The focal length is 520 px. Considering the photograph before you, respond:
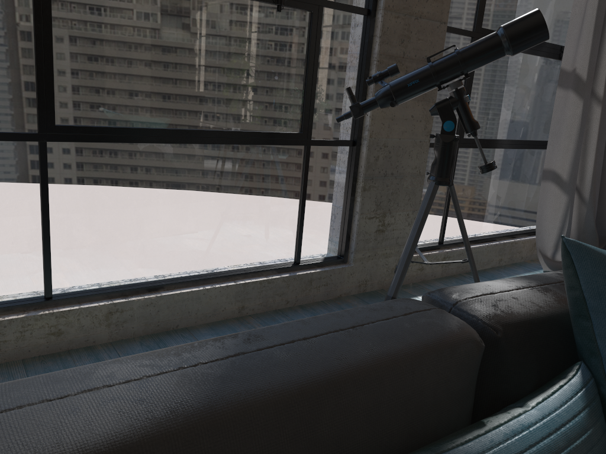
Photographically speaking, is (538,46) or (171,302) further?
(538,46)

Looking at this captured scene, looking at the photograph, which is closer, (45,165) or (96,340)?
(45,165)

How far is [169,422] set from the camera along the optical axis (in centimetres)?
59

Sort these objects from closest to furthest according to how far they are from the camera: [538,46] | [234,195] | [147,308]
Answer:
[147,308]
[234,195]
[538,46]

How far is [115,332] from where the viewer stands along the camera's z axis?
2.12 metres

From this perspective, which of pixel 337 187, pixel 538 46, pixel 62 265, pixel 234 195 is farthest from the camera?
pixel 538 46

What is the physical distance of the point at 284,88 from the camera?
2.36 meters

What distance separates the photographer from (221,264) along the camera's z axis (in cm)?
241

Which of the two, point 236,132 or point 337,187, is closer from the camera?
point 236,132

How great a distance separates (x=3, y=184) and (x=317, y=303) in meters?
1.51

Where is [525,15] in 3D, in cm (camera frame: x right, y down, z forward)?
(79, -76, 187)

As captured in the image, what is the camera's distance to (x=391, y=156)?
2748 millimetres

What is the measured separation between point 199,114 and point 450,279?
1.89 metres

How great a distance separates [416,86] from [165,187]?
1.08m

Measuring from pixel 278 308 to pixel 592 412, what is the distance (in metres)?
1.81

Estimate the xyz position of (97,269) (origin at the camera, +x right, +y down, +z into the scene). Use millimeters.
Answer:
(-817, 168, 2085)

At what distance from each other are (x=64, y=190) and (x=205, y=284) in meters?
0.72

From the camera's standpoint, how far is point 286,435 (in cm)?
66

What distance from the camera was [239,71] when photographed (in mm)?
2215

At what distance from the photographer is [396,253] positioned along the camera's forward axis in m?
2.97

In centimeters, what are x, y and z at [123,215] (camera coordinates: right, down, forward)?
(-72, -5, 209)

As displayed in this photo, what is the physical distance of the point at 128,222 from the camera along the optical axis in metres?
2.11

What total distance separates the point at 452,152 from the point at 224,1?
1.09 metres
